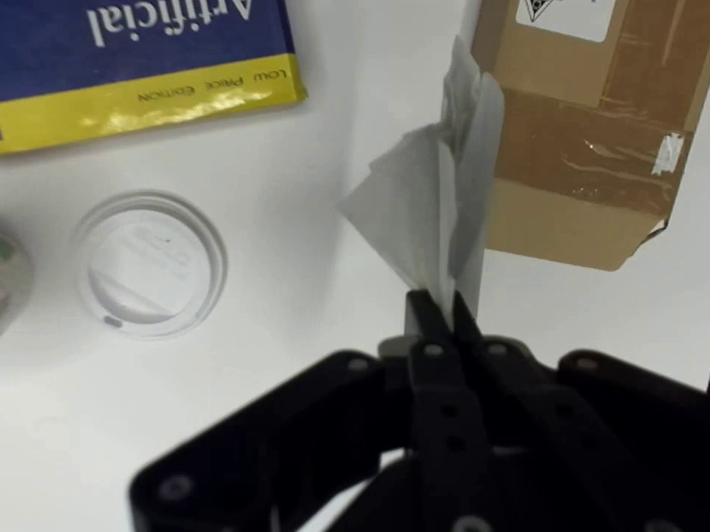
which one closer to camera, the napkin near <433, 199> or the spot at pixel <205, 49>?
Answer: The napkin near <433, 199>.
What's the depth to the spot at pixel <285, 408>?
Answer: 104 millimetres.
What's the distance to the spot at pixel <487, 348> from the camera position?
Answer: 130 millimetres.
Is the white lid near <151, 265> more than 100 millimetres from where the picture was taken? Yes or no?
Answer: Yes.
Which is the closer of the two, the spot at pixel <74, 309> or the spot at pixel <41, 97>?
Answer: The spot at pixel <41, 97>.
